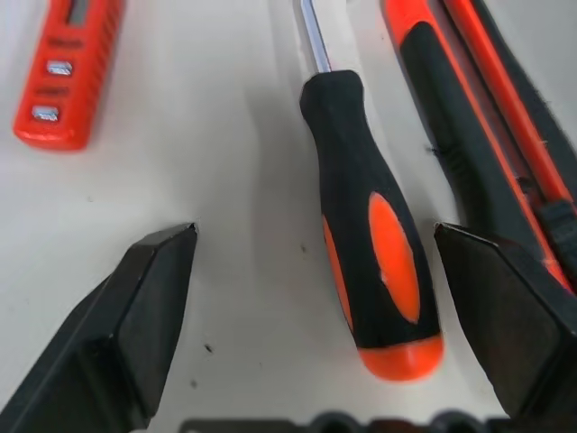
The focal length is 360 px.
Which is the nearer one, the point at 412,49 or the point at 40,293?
the point at 40,293

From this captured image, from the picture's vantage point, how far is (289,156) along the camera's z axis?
106mm

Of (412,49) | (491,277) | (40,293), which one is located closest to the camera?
(491,277)

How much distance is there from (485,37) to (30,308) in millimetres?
157

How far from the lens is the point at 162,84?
112mm

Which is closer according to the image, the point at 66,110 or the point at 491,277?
the point at 491,277

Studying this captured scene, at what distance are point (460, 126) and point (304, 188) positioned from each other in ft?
0.162

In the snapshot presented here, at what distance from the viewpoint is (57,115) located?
98 mm

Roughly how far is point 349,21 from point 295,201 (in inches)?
2.74

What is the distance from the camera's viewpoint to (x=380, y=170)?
93 millimetres

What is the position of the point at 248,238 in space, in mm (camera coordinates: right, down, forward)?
(-11, 6, 101)

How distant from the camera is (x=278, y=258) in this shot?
9.9cm

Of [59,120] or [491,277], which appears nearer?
[491,277]

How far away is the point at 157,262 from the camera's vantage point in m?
0.073

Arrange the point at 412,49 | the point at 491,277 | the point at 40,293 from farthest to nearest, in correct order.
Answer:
the point at 412,49 → the point at 40,293 → the point at 491,277

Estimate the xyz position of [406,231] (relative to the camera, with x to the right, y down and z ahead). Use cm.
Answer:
(2.9, 0.3, 8.8)

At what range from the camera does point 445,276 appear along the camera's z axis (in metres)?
0.102

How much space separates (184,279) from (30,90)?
0.069 metres

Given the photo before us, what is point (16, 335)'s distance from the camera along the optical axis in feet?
0.301

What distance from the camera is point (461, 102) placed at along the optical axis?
0.106m

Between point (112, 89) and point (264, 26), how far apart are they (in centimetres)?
5.4

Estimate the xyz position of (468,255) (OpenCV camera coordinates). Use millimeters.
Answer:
(41, 9, 81)

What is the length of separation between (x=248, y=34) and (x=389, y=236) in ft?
0.271
